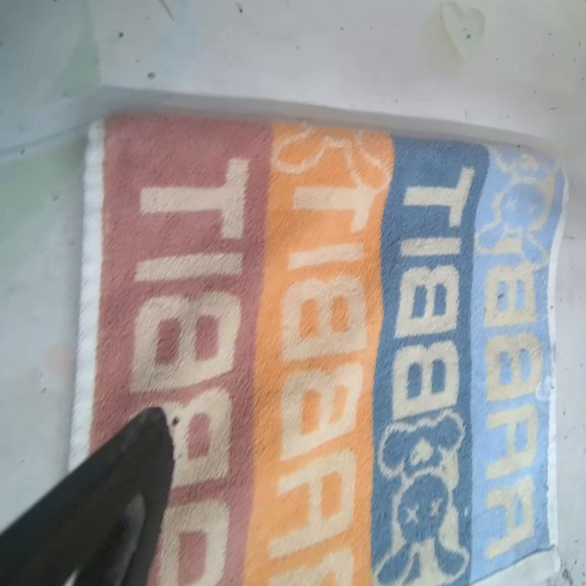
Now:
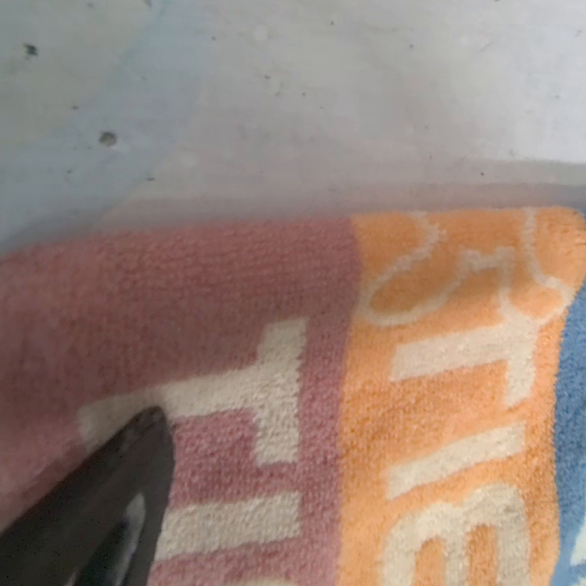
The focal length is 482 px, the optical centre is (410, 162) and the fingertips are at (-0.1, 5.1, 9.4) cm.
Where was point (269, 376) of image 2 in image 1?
[230, 194]
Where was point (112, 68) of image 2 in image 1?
[154, 45]
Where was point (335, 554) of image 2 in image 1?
[259, 292]
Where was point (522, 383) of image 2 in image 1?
[362, 221]
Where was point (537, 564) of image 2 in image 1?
[370, 318]
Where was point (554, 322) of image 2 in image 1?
[383, 193]
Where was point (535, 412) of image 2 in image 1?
[369, 238]
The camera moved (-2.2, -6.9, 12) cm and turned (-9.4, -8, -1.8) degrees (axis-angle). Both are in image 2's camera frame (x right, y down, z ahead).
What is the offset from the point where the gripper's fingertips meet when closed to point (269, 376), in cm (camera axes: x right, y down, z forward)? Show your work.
In image 1: (230, 194)
Lens distortion: small
Without the rotation = (230, 194) rotated by (9.4, 8, 1.8) degrees = (303, 110)
Shift in y = 110 - 376 = -266 px
Pixels from centre = 110 - 162 = -52 px
Depth = (focal length * move down - pixels from centre * move ahead) / shift = (482 * (-6.9) - (-52) * 12) / (-266) = (-3325.8 - (-624)) / (-266) = -2701.8 / (-266) = 10.2 cm
Right of the camera ~ -3.0 cm
Down from the camera ~ 4.2 cm
From the fingertips = (right, down, depth) - fingertips = (-3.0, 4.2, 10.2) - (-0.1, 5.1, 9.4) = (-2.9, -0.9, 0.8) cm
If I closed now, would that point be between the fingertips? maybe
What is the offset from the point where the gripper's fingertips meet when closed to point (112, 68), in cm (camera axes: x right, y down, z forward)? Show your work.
In image 1: (154, 45)
Lens distortion: small
Without the rotation = (154, 45) rotated by (9.4, 8, 1.8) degrees = (229, -40)
Shift in x = 229 - 112 = 117 px
Pixels from centre = 229 - 410 = -181 px
Depth = (focal length * move right - pixels from centre * move ahead) / shift = (482 * (-2.2) - (-181) * 12) / 117 = (-1060.4 - (-2172)) / 117 = 1111.6 / 117 = 9.5 cm
Right of the camera ~ -5.9 cm
Down from the camera ~ -1.7 cm
From the fingertips = (right, down, depth) - fingertips = (-5.9, -1.7, 9.5) - (-0.1, 5.1, 9.4) = (-5.8, -6.8, 0.1) cm
If I closed now, would that point be between the fingertips? no
